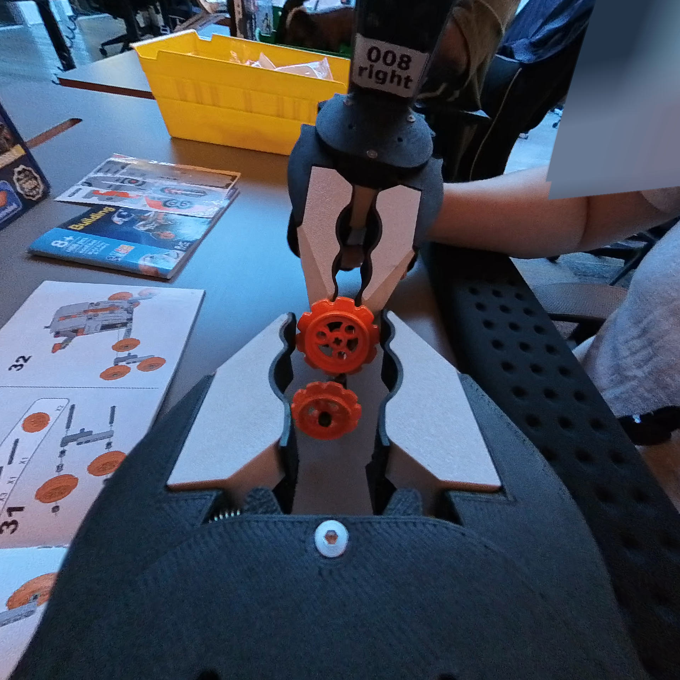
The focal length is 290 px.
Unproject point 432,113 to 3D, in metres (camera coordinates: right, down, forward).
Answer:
(0.278, -0.684, 0.860)

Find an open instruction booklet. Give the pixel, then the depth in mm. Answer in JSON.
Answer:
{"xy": [92, 368], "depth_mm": 191}

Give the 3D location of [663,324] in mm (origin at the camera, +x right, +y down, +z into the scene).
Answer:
(244, -11, 216)

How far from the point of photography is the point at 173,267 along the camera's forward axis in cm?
25.7

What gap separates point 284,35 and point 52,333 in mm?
899

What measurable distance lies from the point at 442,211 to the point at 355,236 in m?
0.12

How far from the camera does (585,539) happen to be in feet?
0.17

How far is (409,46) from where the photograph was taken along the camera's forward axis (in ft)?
0.48

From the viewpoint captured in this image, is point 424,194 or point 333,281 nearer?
point 333,281

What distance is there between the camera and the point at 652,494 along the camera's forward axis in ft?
0.55

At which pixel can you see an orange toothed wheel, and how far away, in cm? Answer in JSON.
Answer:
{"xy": [336, 336], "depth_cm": 12.9}

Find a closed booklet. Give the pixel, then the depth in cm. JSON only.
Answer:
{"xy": [129, 228], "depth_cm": 29.0}

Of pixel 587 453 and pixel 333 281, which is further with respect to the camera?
pixel 587 453

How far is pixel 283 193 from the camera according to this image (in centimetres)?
38.4

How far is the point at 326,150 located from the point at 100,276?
223 millimetres

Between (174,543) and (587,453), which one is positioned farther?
(587,453)

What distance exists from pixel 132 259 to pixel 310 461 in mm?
238

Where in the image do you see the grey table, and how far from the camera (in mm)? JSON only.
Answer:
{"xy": [239, 265], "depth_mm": 280}

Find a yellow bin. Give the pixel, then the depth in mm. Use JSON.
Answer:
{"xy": [235, 92], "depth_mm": 396}

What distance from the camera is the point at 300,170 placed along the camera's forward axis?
0.16m

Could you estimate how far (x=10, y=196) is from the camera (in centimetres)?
27.0

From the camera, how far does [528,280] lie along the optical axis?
1572 millimetres
